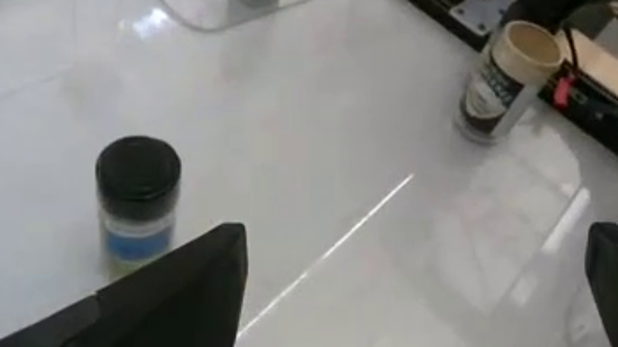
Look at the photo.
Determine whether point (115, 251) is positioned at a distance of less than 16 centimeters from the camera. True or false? false
